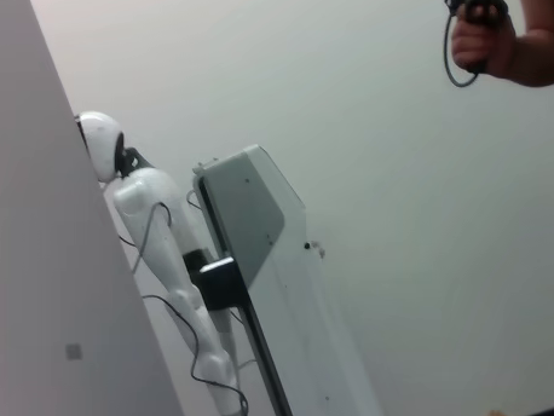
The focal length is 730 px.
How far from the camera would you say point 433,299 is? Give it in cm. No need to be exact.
271 centimetres
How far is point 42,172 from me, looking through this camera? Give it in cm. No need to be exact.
105 centimetres
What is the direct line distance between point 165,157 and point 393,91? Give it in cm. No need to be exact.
87 centimetres
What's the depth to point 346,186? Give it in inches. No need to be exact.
106 inches
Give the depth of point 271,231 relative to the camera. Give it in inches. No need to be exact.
85 inches
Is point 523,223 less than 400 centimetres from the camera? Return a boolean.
true
